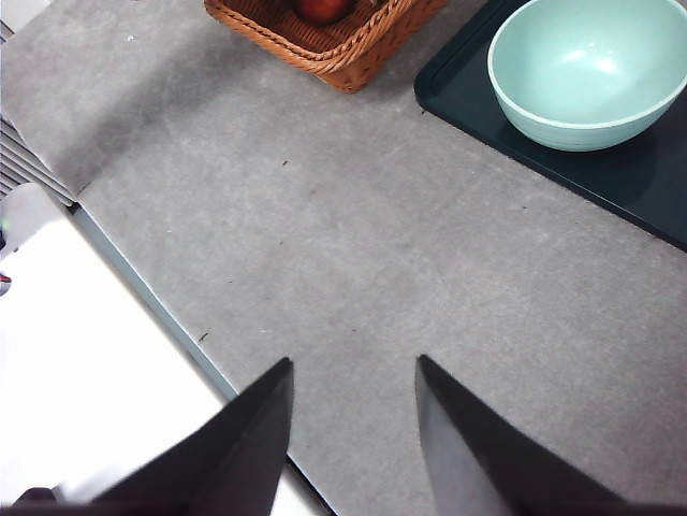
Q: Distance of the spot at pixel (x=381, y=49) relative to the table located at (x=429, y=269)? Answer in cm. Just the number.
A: 19.2
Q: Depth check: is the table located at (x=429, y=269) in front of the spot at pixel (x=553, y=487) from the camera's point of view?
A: no
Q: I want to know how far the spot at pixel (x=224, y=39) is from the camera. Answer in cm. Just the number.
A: 50.7
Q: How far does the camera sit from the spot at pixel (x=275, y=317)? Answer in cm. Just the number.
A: 35.2
